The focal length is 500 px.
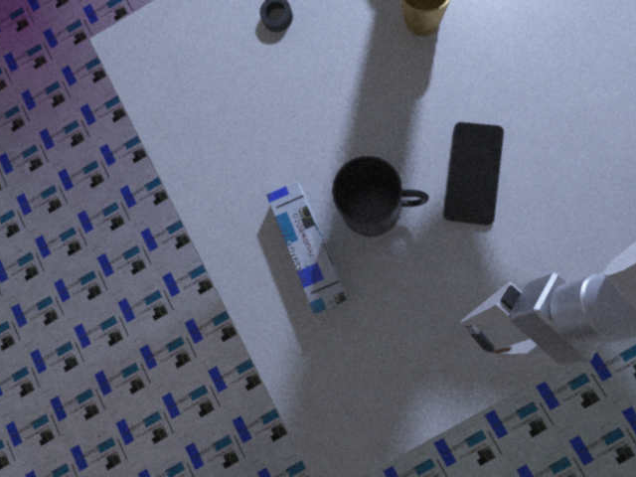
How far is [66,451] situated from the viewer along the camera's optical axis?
1561 millimetres

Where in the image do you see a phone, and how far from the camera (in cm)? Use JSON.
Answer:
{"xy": [473, 173], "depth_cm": 72.2}

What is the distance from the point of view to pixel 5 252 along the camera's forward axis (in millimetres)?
1685

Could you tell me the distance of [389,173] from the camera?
2.210 ft

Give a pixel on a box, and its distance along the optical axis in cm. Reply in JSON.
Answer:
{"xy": [307, 247], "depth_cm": 71.1}

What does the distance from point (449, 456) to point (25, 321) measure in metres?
1.381

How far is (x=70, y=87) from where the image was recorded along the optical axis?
1.735 m

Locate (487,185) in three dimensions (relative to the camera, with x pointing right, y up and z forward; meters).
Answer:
(0.247, 0.077, 0.716)

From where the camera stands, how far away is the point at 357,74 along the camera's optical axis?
0.778 meters

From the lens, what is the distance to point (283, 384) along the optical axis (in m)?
0.730

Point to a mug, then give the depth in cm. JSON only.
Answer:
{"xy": [372, 195], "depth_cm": 74.4}

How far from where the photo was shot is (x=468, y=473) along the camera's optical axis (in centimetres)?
137.6

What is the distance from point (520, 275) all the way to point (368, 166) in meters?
0.267

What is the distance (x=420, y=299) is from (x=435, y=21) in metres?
0.408

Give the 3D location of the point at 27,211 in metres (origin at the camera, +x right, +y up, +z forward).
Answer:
(-0.966, 0.091, 1.695)

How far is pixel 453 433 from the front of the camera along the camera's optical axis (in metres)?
1.396

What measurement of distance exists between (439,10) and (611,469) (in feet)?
4.255
